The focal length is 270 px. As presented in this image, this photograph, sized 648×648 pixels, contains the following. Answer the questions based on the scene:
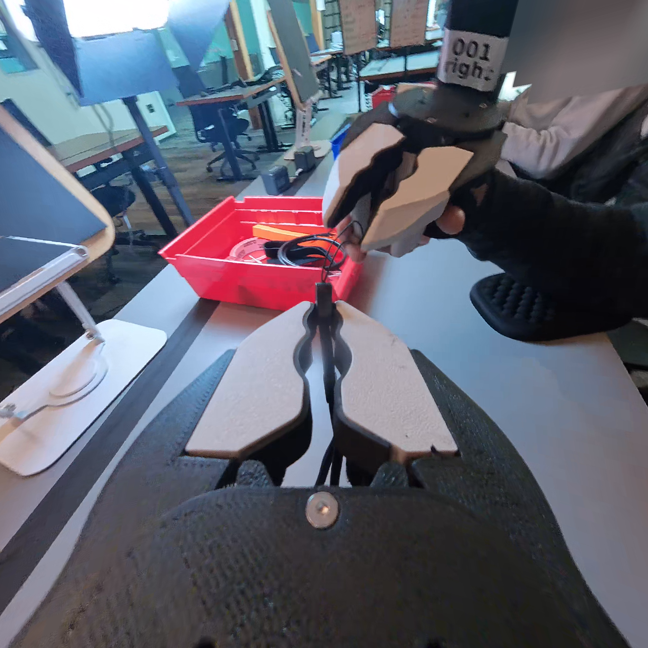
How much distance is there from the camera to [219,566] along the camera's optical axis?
4.3 cm

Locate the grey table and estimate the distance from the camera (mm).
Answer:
(496, 378), 322 mm

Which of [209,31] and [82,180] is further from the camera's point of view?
[82,180]

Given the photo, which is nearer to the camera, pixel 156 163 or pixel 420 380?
pixel 420 380

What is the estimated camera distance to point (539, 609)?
0.130 ft

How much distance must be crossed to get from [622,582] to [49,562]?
0.477 metres

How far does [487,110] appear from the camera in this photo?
0.177 meters

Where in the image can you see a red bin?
(210, 266)

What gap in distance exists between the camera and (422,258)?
0.501 meters

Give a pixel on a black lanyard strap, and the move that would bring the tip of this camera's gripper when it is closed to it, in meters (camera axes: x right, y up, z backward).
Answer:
[323,294], offset (0.000, 0.004, 0.026)

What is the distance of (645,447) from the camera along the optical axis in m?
0.255

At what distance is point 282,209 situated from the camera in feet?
1.762

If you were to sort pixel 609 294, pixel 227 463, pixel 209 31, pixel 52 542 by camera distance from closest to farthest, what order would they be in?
pixel 227 463, pixel 52 542, pixel 609 294, pixel 209 31

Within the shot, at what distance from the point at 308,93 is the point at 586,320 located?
3.440 ft

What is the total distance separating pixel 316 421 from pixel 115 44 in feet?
2.223

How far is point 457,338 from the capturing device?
36.9cm

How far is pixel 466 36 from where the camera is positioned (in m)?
0.163

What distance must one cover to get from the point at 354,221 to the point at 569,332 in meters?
0.336

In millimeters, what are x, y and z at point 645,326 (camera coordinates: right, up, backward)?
(457, -3, -387)

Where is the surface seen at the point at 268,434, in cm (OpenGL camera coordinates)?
(-1.4, -2.7, -6.7)
